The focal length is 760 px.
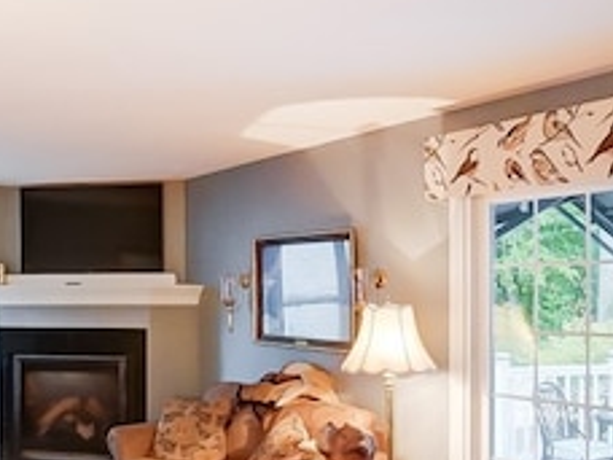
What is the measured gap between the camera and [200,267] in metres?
5.64

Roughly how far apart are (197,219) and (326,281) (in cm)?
163

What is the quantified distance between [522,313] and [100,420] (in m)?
3.29

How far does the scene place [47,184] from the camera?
5.92m

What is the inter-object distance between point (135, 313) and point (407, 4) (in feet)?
11.9

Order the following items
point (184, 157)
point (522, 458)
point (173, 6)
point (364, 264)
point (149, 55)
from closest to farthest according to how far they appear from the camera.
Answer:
point (173, 6), point (149, 55), point (522, 458), point (364, 264), point (184, 157)

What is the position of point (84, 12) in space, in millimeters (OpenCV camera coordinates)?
(-717, -682, 2469)

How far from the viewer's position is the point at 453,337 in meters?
3.68

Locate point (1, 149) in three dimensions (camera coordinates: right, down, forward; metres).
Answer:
(-1.87, -0.48, 4.57)

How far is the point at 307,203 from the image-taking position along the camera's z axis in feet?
15.2

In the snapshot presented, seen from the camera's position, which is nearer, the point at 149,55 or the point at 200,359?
the point at 149,55

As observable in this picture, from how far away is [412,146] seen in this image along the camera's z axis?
398 cm

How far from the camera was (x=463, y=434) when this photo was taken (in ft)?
11.9

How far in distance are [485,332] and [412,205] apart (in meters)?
0.74

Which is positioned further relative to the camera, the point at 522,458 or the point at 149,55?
the point at 522,458

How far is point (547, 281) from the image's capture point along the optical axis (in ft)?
11.4

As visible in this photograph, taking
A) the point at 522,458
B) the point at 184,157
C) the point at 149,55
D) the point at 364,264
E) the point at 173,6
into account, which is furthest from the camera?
the point at 184,157

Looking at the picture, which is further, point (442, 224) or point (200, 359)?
point (200, 359)

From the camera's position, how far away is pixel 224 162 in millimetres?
5171

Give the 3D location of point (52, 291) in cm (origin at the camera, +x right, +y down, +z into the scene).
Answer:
(-189, 47, 547)

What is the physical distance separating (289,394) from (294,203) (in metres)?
1.23

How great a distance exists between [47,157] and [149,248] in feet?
4.02

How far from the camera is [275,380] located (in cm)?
431
